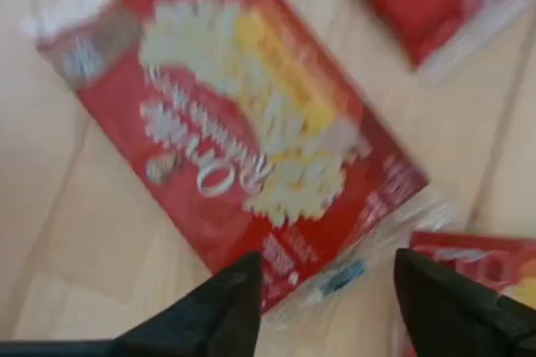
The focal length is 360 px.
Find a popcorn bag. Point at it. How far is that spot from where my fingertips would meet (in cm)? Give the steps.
Where the fingertips would meet: pixel (329, 267), depth ≈ 11.0 cm
Popcorn bag: pixel (232, 140), depth ≈ 16.1 cm
Ahead = object depth − fingertip depth = 16.1 − 11.0 = 5.1 cm
Right of the fingertips ≈ -3.8 cm
Down from the fingertips ≈ -4.8 cm
Straight-line distance = √(ahead² + right² + down²) = √(5.1² + (-3.8)² + (-4.8)²) = 8.0 cm
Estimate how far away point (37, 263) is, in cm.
16.6
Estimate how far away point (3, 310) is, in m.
0.165
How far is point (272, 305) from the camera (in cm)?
16.4
